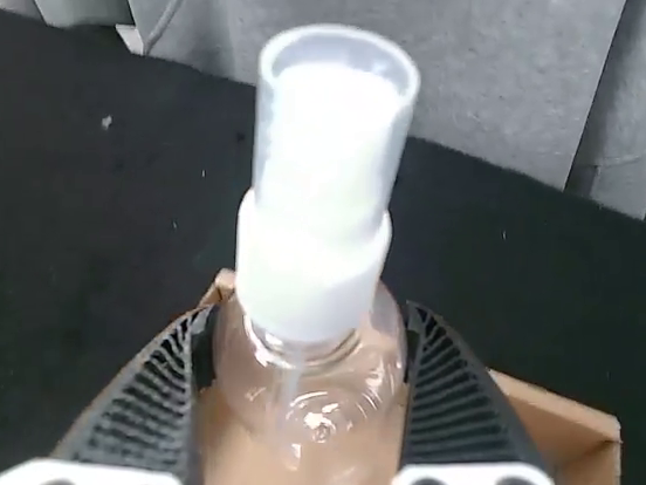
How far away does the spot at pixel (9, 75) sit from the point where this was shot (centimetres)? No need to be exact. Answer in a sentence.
From the viewpoint of this photo, the spot at pixel (9, 75) is 35 cm away.

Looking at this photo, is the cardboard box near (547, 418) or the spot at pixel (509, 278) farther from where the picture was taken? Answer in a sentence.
Ranking the cardboard box near (547, 418) and the spot at pixel (509, 278) by depth, the farther comes out as the spot at pixel (509, 278).

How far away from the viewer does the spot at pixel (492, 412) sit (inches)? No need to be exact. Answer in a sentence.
The distance between the lens and the spot at pixel (492, 412) is 4 in.

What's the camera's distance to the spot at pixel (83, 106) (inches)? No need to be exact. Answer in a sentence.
The distance from the camera to the spot at pixel (83, 106) is 13 in.

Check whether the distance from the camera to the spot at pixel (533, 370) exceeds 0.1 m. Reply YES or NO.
YES.

